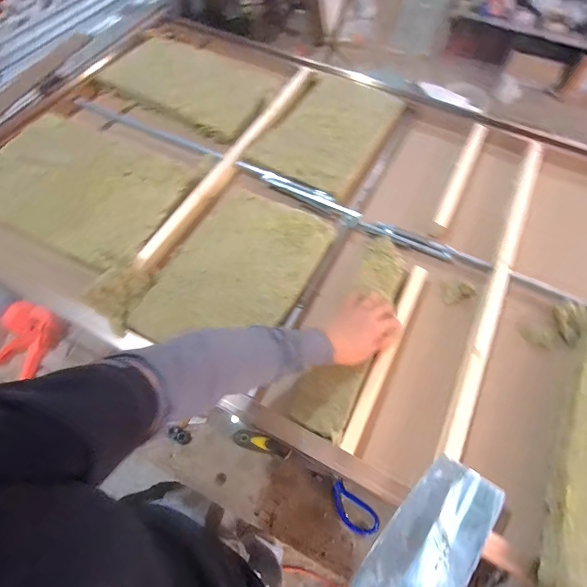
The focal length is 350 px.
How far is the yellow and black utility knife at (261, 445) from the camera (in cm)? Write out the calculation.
Edge pixels: (233, 434), (291, 451)
Physical span across the line of sight ~ 11.6 cm
Apparent span = sqrt((291 - 233)**2 + (451 - 434)**2) = 60 px
Depth = focal length * physical span / apparent span = 350 * 11.6 / 60 = 67.7 cm
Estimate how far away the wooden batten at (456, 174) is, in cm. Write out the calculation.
Edge pixels: (481, 124), (434, 237)
Physical span across the line of sight ~ 30.1 cm
Apparent span = sqrt((481 - 434)**2 + (237 - 124)**2) = 122 px
Depth = focal length * physical span / apparent span = 350 * 30.1 / 122 = 86.4 cm
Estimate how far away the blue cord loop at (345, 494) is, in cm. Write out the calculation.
Edge pixels: (331, 489), (377, 531)
Physical span across the line of sight ~ 11.2 cm
Apparent span = sqrt((377 - 331)**2 + (531 - 489)**2) = 62 px
Depth = focal length * physical span / apparent span = 350 * 11.2 / 62 = 63.2 cm
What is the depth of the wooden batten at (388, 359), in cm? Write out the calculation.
Edge pixels: (421, 267), (346, 451)
Physical span across the line of sight ~ 36.5 cm
Apparent span = sqrt((421 - 346)**2 + (451 - 267)**2) = 199 px
Depth = focal length * physical span / apparent span = 350 * 36.5 / 199 = 64.2 cm
